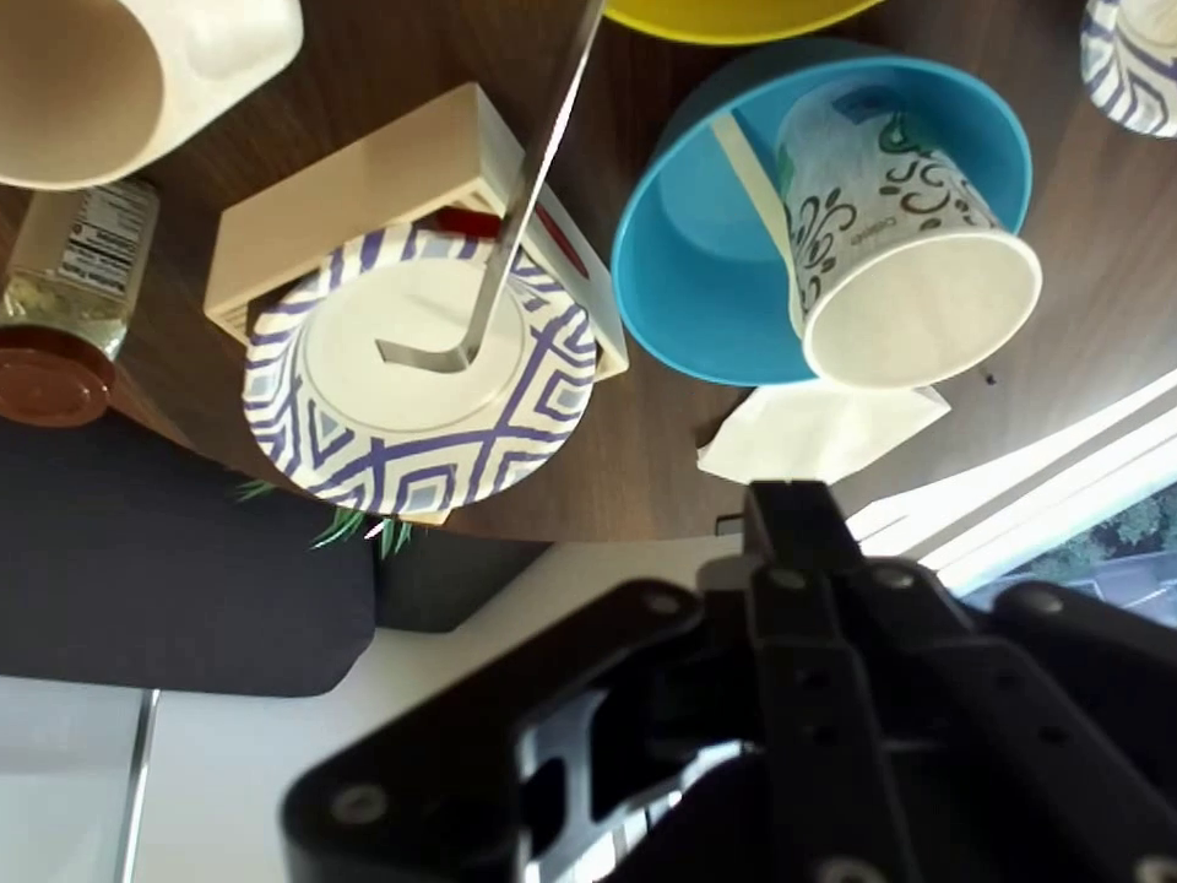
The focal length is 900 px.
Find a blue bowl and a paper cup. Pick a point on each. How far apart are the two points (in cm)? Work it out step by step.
Blue bowl: at (690, 282), depth ≈ 44.0 cm
Paper cup: at (887, 222), depth ≈ 31.6 cm
Gap in the image plane ≈ 6.0 cm
Depth gap = 44.0 - 31.6 = 12.4 cm
Total distance = sqrt(gap in the image plane^2 + depth gap^2) = sqrt(6.0^2 + 12.4^2) = 13.8 cm
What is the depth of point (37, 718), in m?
1.431
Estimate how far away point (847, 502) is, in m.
0.713
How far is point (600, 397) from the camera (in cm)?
54.9
